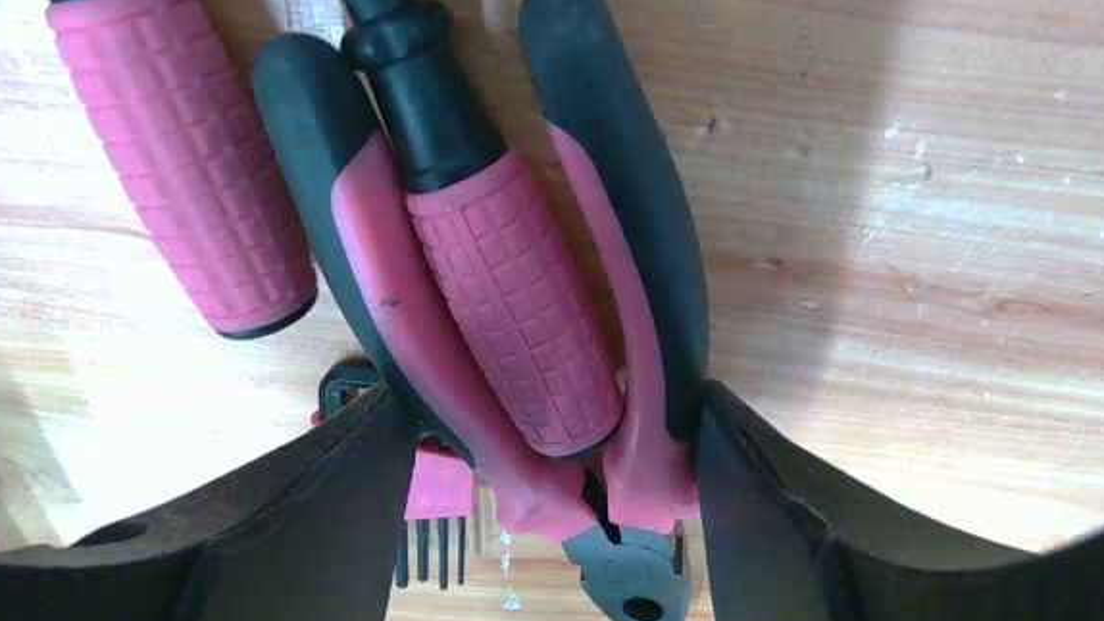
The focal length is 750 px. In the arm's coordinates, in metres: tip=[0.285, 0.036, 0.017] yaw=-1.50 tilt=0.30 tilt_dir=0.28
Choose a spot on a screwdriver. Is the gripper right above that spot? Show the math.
Screwdriver: at (158, 83)
Going straight down, the gripper lands at: (554, 397)
Gap right in the image ≈ -0.052 m
Gap up in the image ≈ 0.066 m
Image right, in the arm's axes = (cos(yaw), sin(yaw)) = (cos(-1.50), sin(-1.50)) = (0.071, -0.997)
Image up, in the arm's axes = (-sin(yaw), cos(yaw)) = (0.997, 0.071)
Move = gap right × image right + gap up × image up = -0.052 × (0.071, -0.997) + 0.066 × (0.997, 0.071) = (0.062, 0.057) m
Goal = tip + move = (0.285, 0.036) + (0.062, 0.057) = (0.347, 0.093) m
Length of the move = √(0.062² + 0.057²) = 0.084 m
Lined up (within 0.02 m)? 0.084 ≥ 0.02, so no
